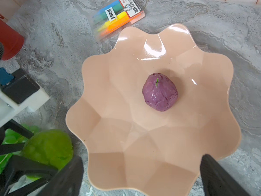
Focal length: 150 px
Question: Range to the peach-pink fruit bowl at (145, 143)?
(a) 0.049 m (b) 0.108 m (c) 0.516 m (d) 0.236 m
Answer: (d) 0.236 m

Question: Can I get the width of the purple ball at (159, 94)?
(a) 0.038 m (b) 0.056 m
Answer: (b) 0.056 m

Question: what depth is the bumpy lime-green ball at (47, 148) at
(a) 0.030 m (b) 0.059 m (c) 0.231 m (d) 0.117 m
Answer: (c) 0.231 m

